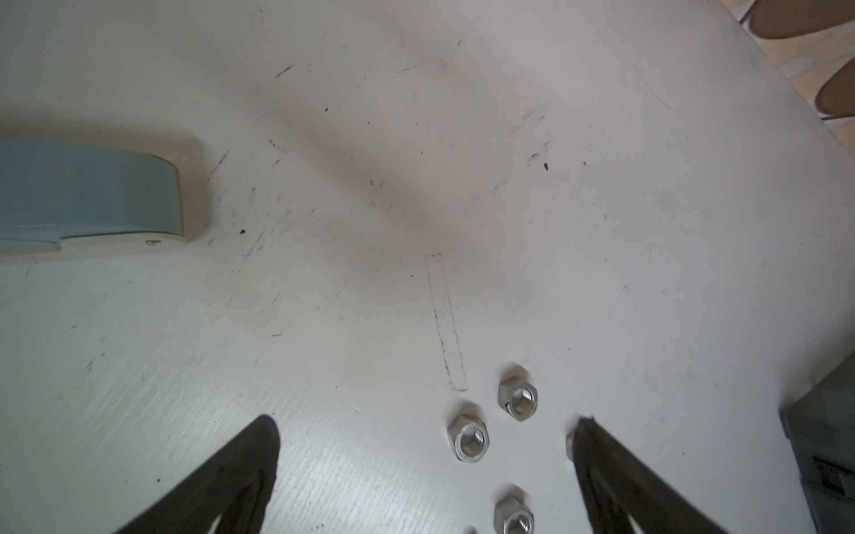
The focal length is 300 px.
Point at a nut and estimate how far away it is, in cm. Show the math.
Location: (467, 430)
Edges: (451, 443), (486, 431)
Apparent size = √((486 - 451)² + (443 - 431)²) = 37 px
Physical size ≈ 2.5 cm
Distance = focal length · physical size / apparent size = 300 · 2.5 / 37 = 20.3 cm
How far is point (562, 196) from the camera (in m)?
0.240
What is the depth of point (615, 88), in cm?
26.5
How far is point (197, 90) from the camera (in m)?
0.174
